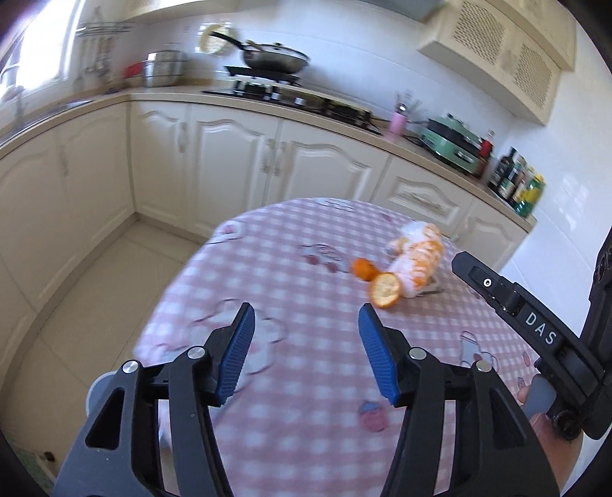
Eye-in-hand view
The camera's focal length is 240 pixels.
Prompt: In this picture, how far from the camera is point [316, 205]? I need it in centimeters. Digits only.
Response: 39.1

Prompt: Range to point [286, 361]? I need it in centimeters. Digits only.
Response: 18.3

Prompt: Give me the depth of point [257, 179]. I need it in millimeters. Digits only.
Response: 901

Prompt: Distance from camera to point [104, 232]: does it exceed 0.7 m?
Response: yep

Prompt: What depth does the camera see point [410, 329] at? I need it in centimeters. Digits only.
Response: 24.2

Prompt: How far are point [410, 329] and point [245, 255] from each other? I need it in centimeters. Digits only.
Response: 21.0

